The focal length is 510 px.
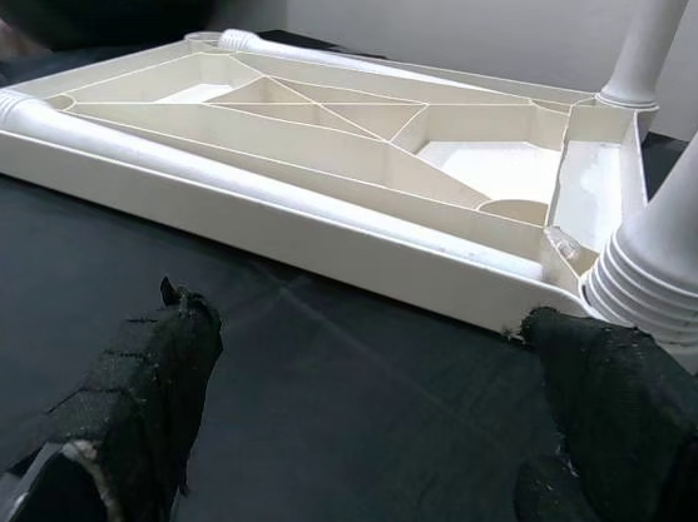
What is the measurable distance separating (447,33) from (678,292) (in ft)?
1.653

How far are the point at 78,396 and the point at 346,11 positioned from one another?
70.1 centimetres

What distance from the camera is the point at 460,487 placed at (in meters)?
0.168

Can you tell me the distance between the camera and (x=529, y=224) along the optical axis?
0.253 m

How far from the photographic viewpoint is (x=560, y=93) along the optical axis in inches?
18.04

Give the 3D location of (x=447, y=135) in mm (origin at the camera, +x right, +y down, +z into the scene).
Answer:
(80, -102, 414)

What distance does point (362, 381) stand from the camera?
20.5 cm

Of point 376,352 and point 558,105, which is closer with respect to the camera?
point 376,352

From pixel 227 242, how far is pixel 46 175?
13.8 centimetres

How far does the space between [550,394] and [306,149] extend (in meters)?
0.282

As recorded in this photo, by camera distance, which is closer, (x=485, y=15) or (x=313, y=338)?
(x=313, y=338)

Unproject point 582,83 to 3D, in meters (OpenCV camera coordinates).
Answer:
(0.241, -0.184, 0.524)

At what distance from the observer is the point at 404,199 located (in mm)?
273

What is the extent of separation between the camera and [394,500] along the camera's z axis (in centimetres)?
16.3

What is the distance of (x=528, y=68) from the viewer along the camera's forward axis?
55.4 centimetres

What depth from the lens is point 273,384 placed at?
20.0cm

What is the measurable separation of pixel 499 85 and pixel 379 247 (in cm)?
30.5

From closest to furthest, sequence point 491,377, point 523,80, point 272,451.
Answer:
point 272,451 → point 491,377 → point 523,80

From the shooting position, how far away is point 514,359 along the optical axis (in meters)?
0.219

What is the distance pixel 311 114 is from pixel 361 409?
264mm

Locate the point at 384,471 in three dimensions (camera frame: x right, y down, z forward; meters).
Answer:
(0.012, 0.070, 0.171)

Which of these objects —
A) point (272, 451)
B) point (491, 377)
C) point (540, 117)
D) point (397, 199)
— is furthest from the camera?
point (540, 117)

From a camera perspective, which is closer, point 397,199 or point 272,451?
point 272,451
